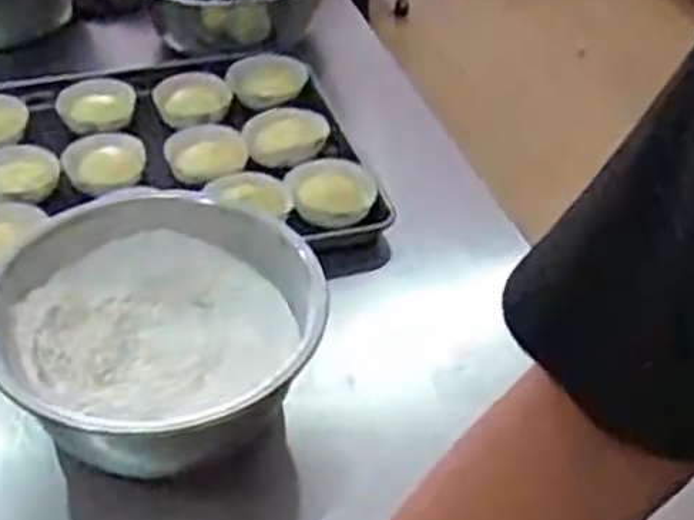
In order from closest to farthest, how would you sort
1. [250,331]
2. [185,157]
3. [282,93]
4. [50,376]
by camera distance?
[50,376], [250,331], [185,157], [282,93]

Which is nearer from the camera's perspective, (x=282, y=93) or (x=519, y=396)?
(x=519, y=396)

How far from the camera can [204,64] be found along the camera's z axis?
47.20 inches

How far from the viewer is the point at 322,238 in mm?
938

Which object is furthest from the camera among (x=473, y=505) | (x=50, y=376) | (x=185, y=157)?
(x=185, y=157)

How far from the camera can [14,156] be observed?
1.05m

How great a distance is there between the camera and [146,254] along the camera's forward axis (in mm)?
826

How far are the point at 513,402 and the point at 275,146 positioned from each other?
0.64m

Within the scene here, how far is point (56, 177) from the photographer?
1.03m

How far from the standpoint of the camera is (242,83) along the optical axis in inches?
46.39

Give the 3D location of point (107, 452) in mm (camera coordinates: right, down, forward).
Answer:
(-183, 147, 697)

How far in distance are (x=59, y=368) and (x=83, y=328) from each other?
5.1 centimetres

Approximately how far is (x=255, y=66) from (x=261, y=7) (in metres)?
0.07

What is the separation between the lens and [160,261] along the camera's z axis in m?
0.83

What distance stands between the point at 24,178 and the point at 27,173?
1.1 centimetres

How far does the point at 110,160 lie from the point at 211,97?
164mm

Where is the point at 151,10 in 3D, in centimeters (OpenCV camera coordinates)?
(-26.7, -34.0, 126.5)

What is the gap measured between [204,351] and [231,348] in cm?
2.4

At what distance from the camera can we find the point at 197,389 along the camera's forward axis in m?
0.78

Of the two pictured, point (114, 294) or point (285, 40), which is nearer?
point (114, 294)

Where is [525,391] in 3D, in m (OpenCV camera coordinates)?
(0.091, 0.068, 0.491)

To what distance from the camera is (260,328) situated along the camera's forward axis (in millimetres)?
811
